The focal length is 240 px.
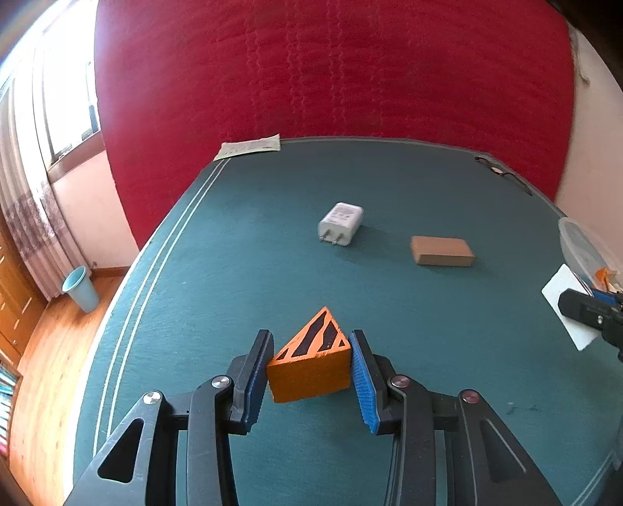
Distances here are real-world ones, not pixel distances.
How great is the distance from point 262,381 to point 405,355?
0.320ft

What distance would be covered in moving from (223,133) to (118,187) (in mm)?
437

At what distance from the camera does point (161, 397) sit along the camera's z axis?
6.4cm

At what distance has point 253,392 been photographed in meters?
0.078

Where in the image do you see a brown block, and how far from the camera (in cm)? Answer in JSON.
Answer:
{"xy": [442, 251], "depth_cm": 19.4}

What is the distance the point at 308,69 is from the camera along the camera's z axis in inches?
16.39

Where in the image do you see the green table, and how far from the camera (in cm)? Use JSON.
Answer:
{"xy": [253, 280], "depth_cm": 19.6}

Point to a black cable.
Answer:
[500, 171]

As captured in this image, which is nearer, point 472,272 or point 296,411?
point 296,411

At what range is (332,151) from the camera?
430mm

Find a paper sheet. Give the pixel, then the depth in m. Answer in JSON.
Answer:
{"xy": [249, 147], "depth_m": 0.463}

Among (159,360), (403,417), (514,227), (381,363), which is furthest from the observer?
(514,227)

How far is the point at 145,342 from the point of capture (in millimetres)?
153

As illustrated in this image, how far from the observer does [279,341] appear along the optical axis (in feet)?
0.513

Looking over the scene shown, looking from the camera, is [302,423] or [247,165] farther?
[247,165]

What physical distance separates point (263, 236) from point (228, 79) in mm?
500

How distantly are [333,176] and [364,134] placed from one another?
29.9 centimetres

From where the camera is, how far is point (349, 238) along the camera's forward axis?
0.705ft

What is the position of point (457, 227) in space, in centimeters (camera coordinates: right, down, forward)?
(17.0, -5.6, 24.5)

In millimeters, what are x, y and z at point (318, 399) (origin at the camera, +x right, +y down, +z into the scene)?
(3, 73, 127)

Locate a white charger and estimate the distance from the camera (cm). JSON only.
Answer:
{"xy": [341, 230], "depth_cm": 21.2}

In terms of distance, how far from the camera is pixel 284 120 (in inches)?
19.81
